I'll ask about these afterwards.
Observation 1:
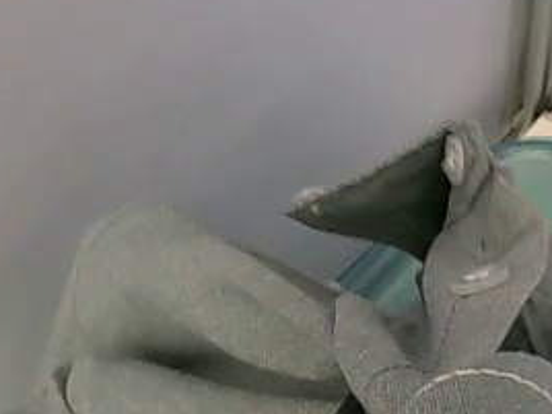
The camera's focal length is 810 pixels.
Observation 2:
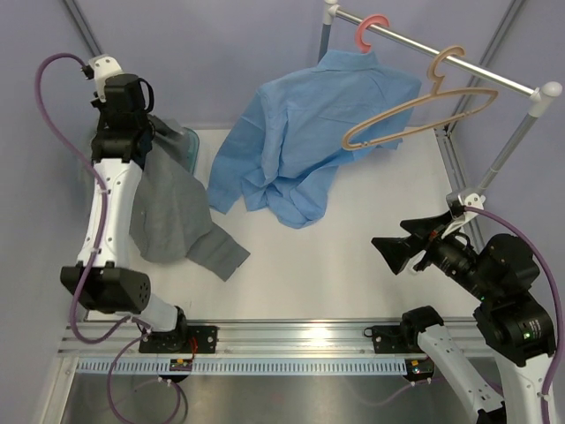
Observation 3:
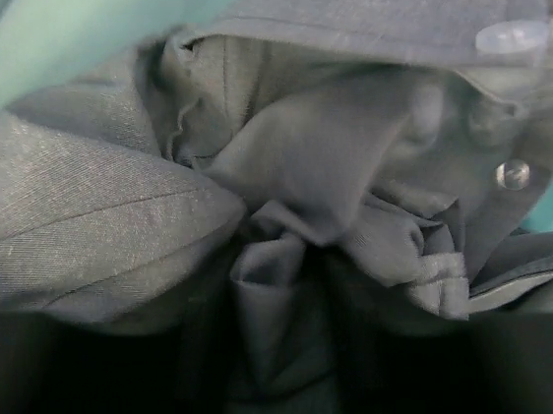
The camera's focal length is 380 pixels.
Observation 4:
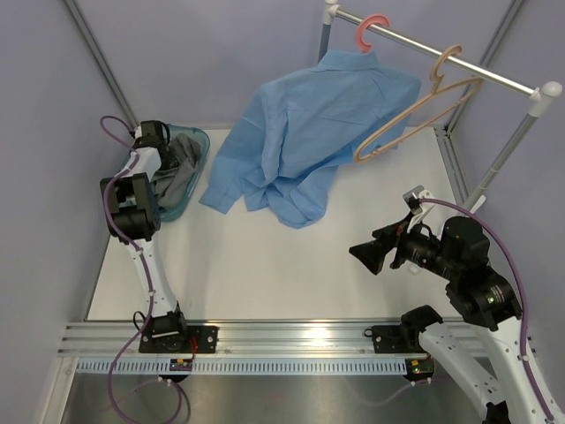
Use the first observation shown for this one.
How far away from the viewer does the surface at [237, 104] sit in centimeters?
about 41.1 cm
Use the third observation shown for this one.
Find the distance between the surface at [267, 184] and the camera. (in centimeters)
about 11.3 cm
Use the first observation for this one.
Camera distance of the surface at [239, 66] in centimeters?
about 39.7 cm
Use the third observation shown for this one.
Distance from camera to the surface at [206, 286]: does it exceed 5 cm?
yes
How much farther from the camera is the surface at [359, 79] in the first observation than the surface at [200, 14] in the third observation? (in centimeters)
31.7 cm
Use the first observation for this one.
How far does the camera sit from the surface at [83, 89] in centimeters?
about 33.8 cm
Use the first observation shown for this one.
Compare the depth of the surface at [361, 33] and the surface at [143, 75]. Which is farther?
the surface at [361, 33]
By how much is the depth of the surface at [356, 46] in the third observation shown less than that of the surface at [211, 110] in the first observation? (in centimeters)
30.2 cm
